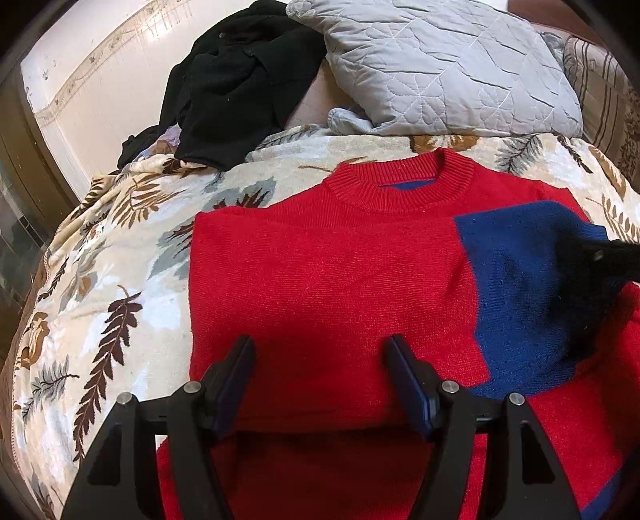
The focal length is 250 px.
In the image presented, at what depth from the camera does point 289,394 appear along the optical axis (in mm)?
105

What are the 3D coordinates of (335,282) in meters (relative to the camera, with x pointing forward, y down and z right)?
(0.138, 0.004, 0.010)

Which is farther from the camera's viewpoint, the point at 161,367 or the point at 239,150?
the point at 239,150

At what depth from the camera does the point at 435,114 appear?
0.240 metres

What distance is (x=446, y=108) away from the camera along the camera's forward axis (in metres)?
0.232

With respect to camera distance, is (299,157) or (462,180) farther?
(299,157)

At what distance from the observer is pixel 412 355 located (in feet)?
0.302

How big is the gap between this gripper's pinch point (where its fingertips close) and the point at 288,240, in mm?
72

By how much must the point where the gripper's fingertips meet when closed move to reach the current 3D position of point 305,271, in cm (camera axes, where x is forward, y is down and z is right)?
(1.6, -3.7, -0.8)

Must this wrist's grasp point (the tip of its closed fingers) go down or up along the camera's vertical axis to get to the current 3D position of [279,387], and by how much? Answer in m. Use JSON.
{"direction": "down", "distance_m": 0.019}

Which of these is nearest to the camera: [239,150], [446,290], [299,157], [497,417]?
[497,417]

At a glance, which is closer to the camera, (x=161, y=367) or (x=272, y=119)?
(x=161, y=367)

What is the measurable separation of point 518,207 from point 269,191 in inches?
9.50

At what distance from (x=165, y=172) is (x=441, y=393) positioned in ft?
1.607

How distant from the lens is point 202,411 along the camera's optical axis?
0.066m

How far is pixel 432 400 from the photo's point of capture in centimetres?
6.7

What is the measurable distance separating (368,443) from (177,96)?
29.64 inches

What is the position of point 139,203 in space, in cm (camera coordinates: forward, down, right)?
(32.1, -12.1, -30.4)

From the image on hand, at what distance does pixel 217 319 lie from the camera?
133 mm

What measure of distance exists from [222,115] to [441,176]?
34.6 cm

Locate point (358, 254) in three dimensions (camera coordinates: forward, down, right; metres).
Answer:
(0.150, -0.013, 0.024)

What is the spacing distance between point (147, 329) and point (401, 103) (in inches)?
14.18

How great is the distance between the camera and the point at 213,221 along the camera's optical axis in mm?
178

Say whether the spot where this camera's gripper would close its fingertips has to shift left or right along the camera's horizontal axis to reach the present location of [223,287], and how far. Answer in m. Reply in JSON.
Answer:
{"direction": "left", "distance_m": 0.060}

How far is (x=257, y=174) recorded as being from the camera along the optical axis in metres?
0.285

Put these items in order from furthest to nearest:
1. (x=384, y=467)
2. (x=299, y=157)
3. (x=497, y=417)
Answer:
1. (x=299, y=157)
2. (x=384, y=467)
3. (x=497, y=417)

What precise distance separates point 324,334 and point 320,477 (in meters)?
0.073
